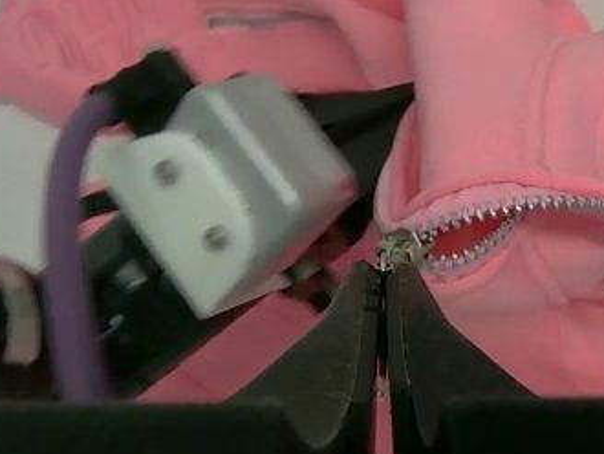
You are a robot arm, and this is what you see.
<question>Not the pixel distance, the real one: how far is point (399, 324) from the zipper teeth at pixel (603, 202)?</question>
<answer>Around 5.3 in</answer>
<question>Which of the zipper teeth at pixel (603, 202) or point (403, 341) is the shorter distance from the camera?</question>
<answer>Point (403, 341)</answer>
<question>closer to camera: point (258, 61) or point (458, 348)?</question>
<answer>Point (458, 348)</answer>
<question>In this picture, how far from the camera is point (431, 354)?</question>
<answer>Around 3.7 in</answer>
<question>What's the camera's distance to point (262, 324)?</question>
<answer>Around 17.6 in</answer>
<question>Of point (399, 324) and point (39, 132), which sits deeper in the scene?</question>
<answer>Point (39, 132)</answer>
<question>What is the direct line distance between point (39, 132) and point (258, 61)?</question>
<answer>Around 7.9 in</answer>
